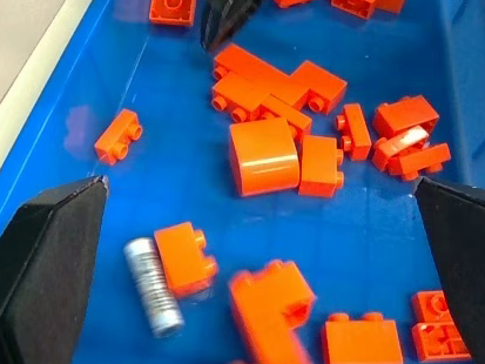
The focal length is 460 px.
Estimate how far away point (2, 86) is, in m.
0.291
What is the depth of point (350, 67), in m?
0.287
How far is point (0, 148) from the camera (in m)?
0.262
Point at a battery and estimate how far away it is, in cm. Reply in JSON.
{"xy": [154, 287], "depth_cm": 20.0}
